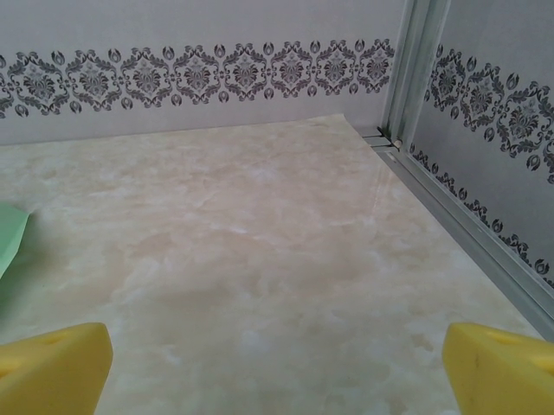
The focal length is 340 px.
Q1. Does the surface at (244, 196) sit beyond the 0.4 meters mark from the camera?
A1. No

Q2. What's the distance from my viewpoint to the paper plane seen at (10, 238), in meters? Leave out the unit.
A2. 0.264

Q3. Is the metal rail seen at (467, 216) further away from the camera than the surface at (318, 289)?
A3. Yes

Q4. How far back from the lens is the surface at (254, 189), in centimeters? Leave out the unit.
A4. 33.8

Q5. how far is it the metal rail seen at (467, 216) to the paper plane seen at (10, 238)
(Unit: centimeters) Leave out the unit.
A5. 41.4

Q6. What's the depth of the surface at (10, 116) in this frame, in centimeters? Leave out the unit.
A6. 39.1

